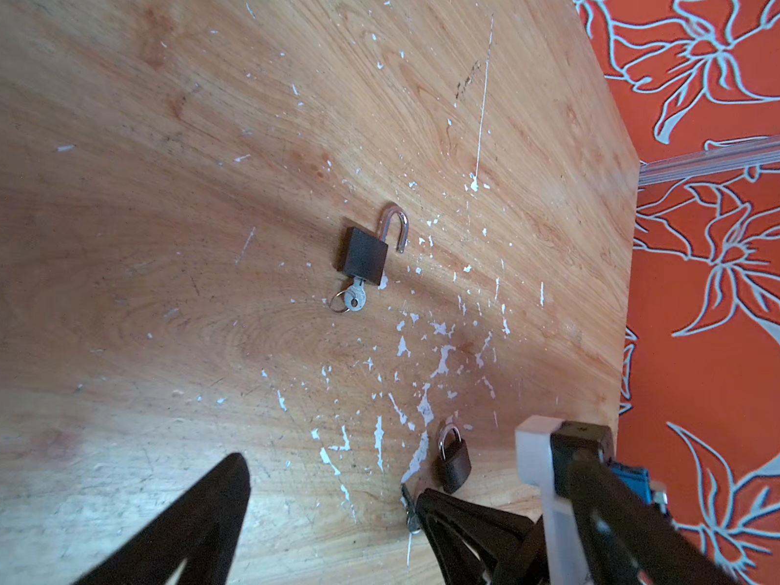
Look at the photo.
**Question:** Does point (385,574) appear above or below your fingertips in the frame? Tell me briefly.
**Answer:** In the frame, point (385,574) is below the fingertips.

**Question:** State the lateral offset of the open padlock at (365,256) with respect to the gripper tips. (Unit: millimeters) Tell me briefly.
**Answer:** Measured left/right from the fingertips, the open padlock at (365,256) sits 25 millimeters to the left.

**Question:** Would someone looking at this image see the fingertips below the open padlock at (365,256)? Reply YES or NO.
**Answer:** YES.

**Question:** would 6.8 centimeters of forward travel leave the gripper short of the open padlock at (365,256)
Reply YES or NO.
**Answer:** YES

